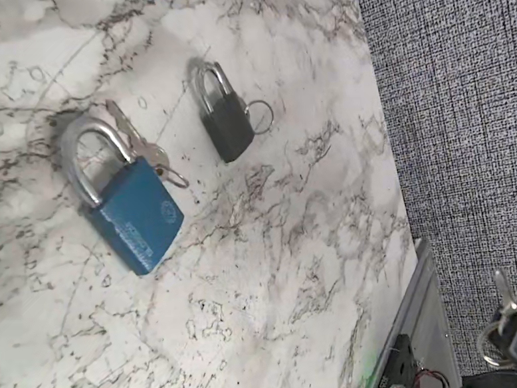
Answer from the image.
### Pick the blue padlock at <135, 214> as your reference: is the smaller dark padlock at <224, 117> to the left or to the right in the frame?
right

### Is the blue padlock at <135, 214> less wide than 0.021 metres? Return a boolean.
false

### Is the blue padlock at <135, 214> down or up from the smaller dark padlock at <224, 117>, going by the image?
down

